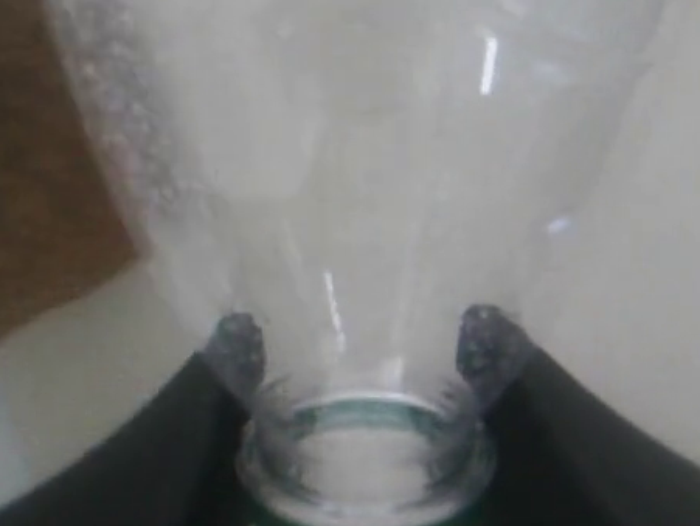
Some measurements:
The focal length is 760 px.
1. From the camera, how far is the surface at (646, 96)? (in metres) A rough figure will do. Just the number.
0.29
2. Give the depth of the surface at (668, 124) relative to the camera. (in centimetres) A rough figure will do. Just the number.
28
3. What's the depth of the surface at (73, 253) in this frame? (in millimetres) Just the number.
259
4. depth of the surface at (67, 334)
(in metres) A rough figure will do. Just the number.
0.44
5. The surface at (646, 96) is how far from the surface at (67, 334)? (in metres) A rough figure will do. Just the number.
0.33
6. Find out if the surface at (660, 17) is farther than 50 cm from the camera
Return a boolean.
false
